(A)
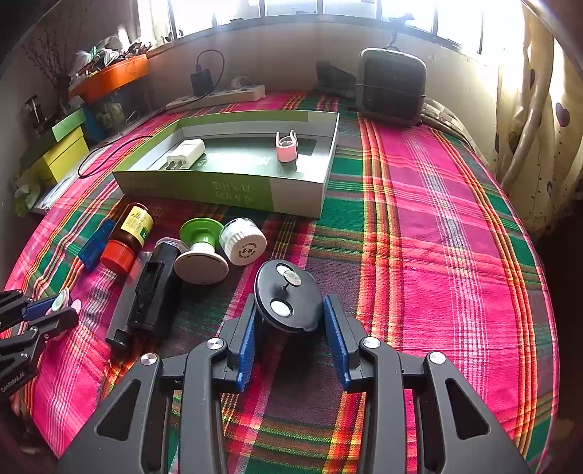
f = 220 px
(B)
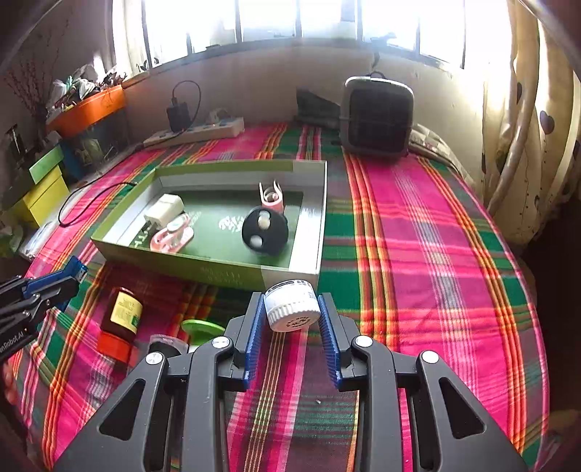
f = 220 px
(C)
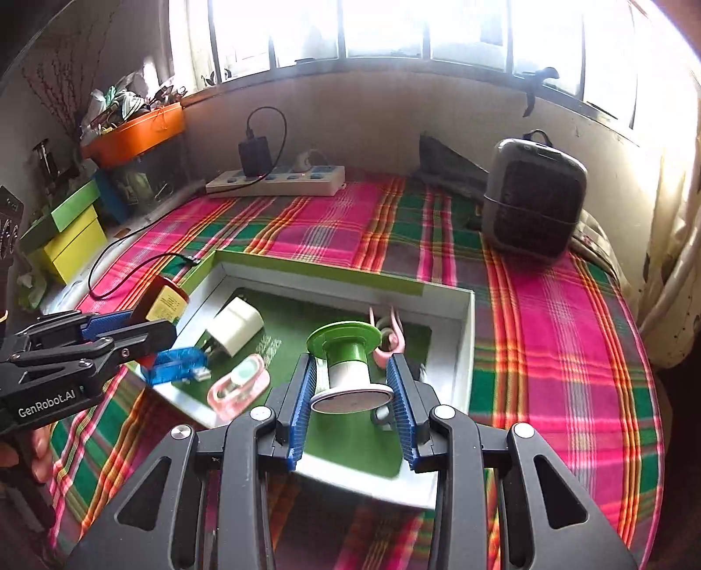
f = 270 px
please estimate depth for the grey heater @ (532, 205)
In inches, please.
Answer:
8.9 inches
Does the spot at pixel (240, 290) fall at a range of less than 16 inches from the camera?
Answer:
Yep
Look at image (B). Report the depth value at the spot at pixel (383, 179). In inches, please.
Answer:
11.2 inches
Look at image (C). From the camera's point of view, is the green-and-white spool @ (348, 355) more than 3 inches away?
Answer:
Yep
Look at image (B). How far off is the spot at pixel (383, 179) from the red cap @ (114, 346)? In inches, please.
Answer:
13.9 inches
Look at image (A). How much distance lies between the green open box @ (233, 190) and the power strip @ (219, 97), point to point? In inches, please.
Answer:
15.9 inches
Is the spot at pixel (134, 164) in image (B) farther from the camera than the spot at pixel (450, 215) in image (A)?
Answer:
Yep
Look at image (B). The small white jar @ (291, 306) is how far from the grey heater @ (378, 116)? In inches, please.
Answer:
12.5 inches
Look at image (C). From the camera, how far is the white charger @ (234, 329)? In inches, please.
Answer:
7.7 inches
